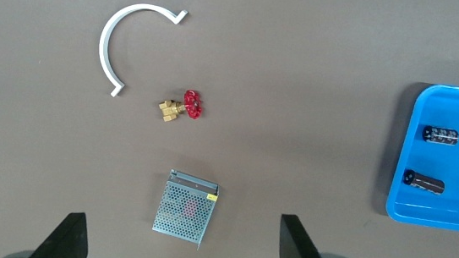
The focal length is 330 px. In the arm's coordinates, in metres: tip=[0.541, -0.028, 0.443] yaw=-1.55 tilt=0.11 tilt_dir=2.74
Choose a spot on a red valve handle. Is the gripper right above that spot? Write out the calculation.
Red valve handle: at (193, 102)
Where the gripper would land: (209, 96)
Offset right in the image ≈ -0.027 m
Offset up in the image ≈ -0.003 m
Image right, in the arm's axes = (cos(yaw), sin(yaw)) = (cos(-1.55), sin(-1.55)) = (0.021, -1.000)
Image up, in the arm's axes = (-sin(yaw), cos(yaw)) = (1.000, 0.021)
Move = offset right × image right + offset up × image up = -0.027 × (0.021, -1.000) + (-0.003) × (1.000, 0.021) = (-0.004, 0.027) m
Target = tip + move = (0.541, -0.028) + (-0.004, 0.027) = (0.537, -0.001) m
Length of the move = √((-0.004)² + 0.027²) = 0.027 m
Lined up (within 0.02 m)? 0.027 ≥ 0.02, so no
